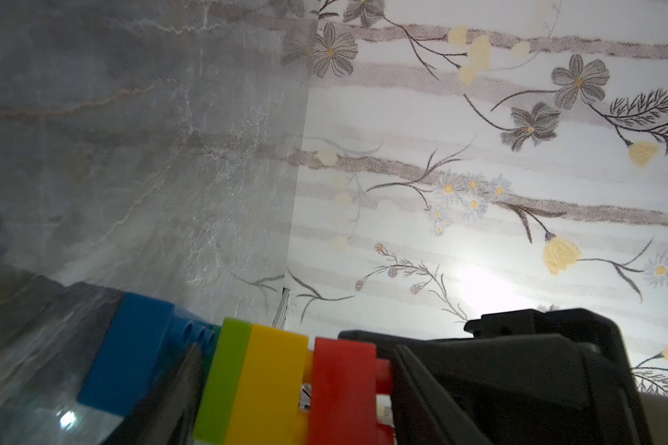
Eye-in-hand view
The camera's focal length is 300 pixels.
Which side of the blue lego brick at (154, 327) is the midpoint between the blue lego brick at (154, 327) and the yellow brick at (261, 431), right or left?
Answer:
right
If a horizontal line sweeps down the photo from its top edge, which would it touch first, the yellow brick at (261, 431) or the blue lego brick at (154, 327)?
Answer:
the blue lego brick
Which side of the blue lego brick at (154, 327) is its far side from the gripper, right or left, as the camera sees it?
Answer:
left
